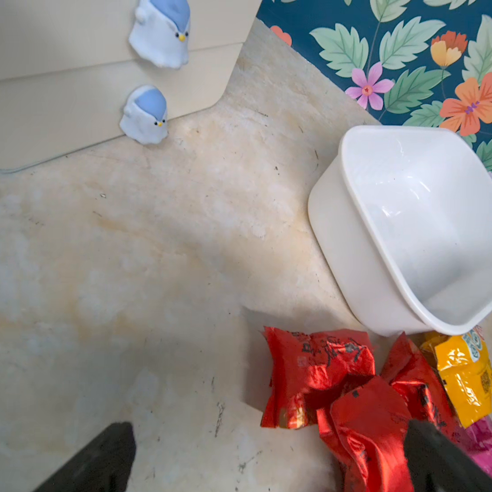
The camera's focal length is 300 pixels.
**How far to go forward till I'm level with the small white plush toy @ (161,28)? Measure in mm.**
111

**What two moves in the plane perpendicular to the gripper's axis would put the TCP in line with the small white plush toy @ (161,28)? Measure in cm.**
left: 5.5, then up: 11.9

